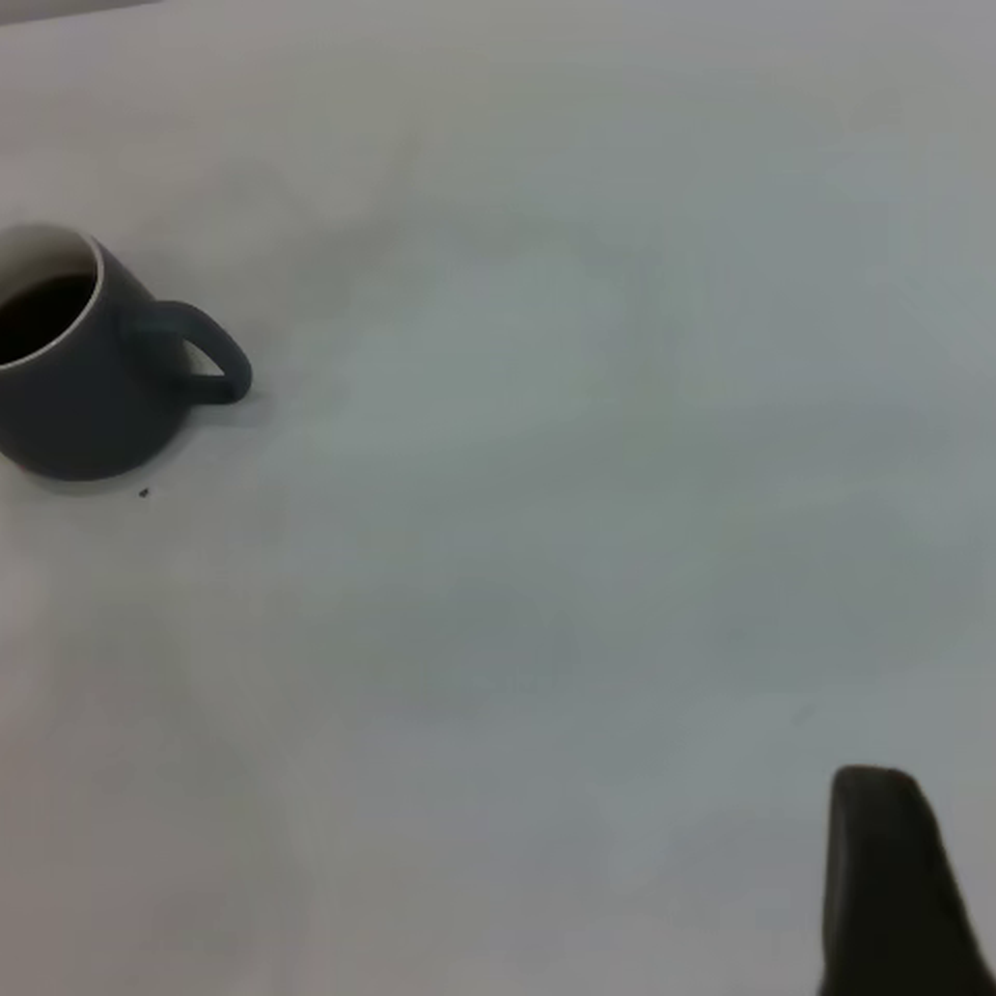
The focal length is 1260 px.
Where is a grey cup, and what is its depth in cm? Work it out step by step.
Position in the image: (75, 397)
Edge pixels: (11, 460), (134, 277)
Size in pixels = √((134 − 11)² + (460 − 277)²) = 220 px
Physical size ≈ 9.5 cm
Distance = focal length × physical size ÷ size in pixels = 1260 × 9.5 ÷ 220 = 54.4 cm
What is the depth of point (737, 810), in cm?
47.4
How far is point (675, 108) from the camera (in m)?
0.657
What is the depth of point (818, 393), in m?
0.563
